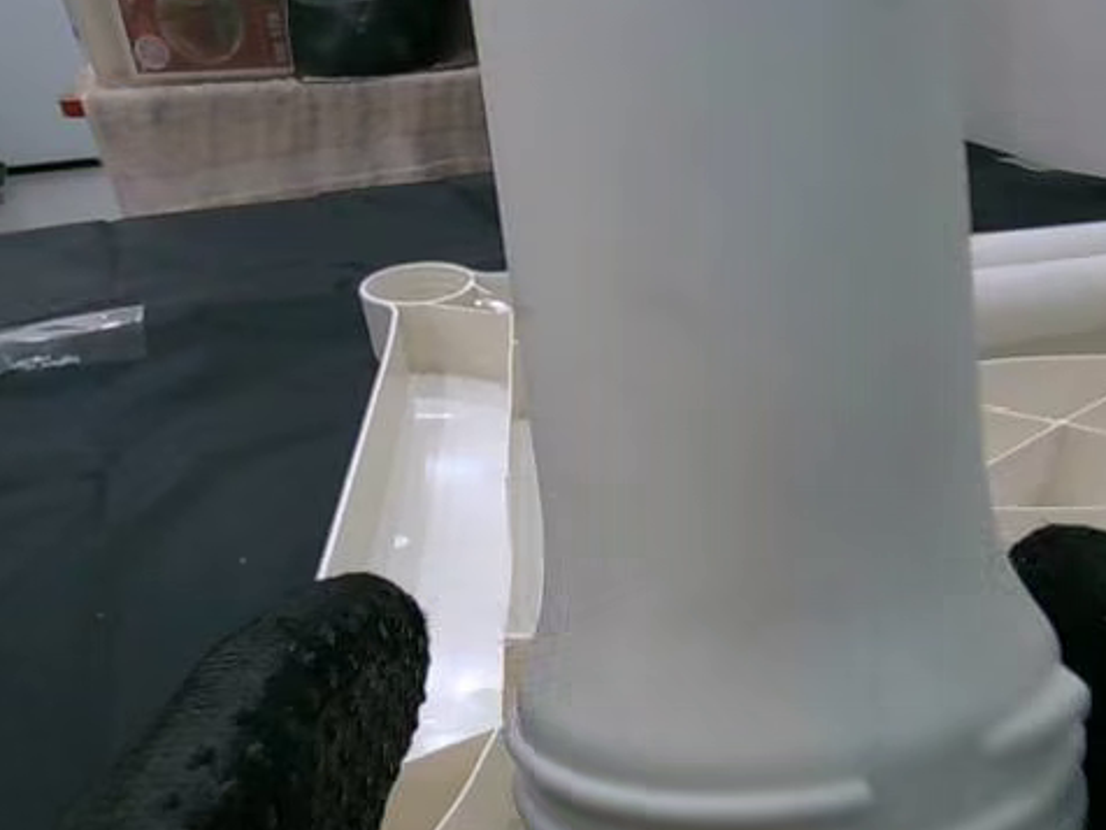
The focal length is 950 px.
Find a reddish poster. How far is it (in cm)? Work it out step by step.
Pixel: (210, 19)
Endpoints: (124, 18), (286, 18)
Size in the image = 286 − 124 = 162 px
Actual size ≈ 17.1 cm
Distance from the camera = focal length × actual size ÷ size in the image = 950 × 17.1 ÷ 162 = 100.3 cm
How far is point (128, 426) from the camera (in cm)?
41.0
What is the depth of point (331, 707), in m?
0.076
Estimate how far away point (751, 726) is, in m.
0.061
